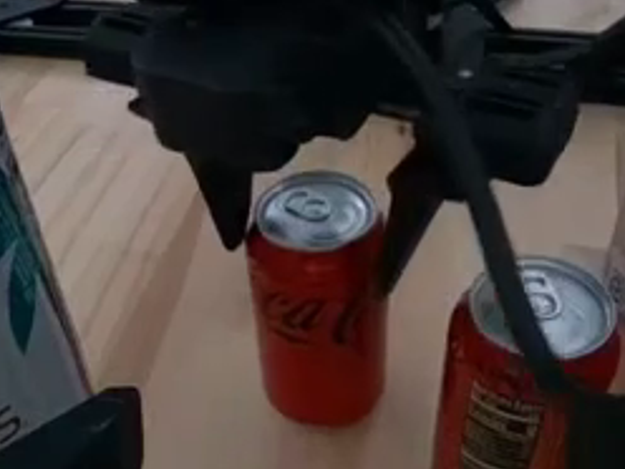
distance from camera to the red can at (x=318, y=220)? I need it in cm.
34.6 centimetres

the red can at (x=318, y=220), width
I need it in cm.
5.5 centimetres

